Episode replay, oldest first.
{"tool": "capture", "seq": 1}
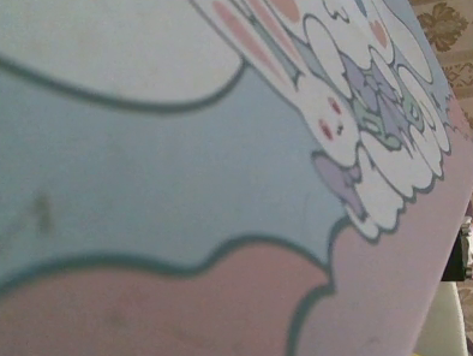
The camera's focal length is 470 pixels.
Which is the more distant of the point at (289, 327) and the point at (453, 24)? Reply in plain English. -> It's the point at (453, 24).
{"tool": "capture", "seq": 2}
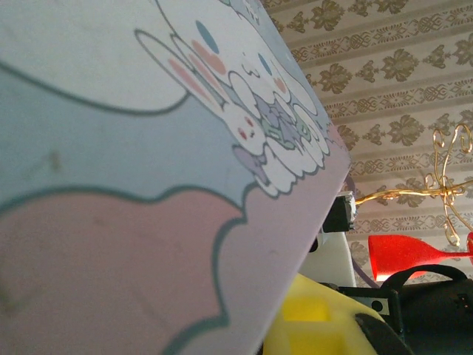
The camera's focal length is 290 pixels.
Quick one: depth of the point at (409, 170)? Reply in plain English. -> The depth is 641 millimeters.
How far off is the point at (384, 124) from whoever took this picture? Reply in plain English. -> Roughly 641 millimeters.
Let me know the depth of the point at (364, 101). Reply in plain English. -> Maybe 646 millimeters.
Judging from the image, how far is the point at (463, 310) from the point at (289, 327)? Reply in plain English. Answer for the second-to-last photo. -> Looks like 735 millimeters.
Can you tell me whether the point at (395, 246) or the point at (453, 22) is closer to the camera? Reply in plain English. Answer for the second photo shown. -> The closer one is the point at (395, 246).
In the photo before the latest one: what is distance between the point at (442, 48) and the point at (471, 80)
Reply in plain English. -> About 62 millimeters.
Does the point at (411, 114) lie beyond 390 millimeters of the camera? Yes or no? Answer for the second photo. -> yes
